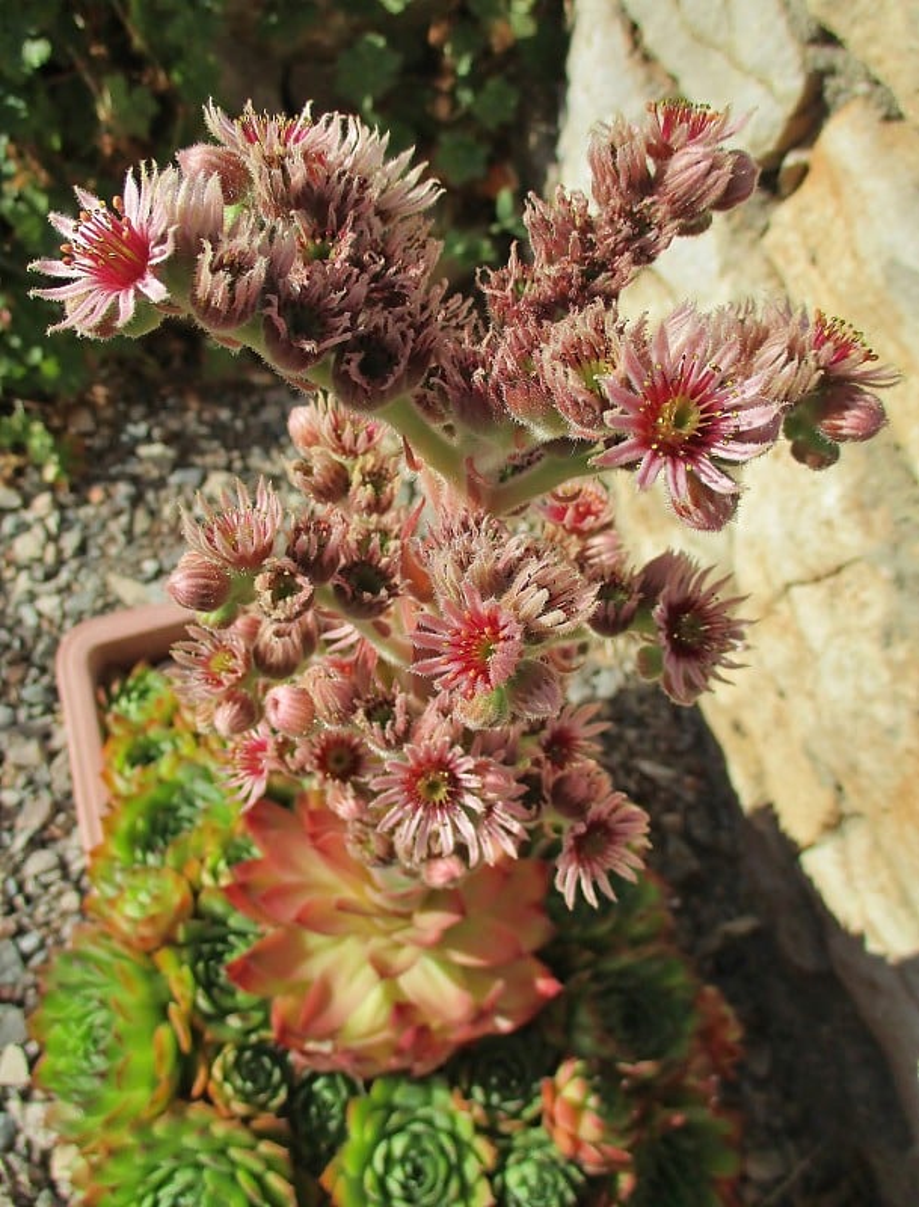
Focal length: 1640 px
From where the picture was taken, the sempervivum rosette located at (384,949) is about 388 mm away.
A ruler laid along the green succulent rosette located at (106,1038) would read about 50 mm.
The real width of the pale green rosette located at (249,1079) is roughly 20 mm.
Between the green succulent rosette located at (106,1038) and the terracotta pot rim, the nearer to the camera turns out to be the green succulent rosette.
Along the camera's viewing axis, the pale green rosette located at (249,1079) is 387 mm out.
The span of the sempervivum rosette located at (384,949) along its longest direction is 79 mm.
